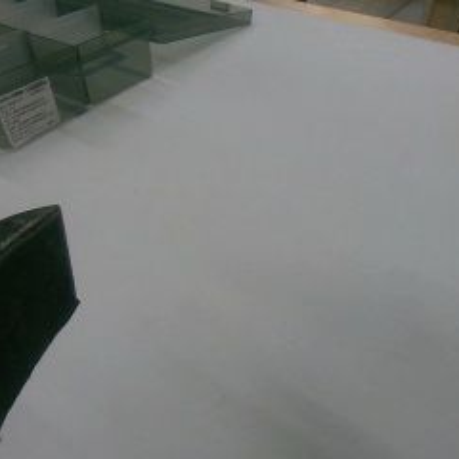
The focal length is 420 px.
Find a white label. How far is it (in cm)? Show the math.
Position in the image: (23, 106)
Edge pixels: (3, 123), (54, 101)
Apparent size = √((54 − 3)² + (123 − 101)²) = 56 px
Real size ≈ 3.2 cm
Depth = focal length × real size / apparent size = 420 × 3.2 / 56 = 24.0 cm
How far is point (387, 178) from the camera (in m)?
0.226
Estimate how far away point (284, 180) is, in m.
0.224
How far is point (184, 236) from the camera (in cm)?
19.3
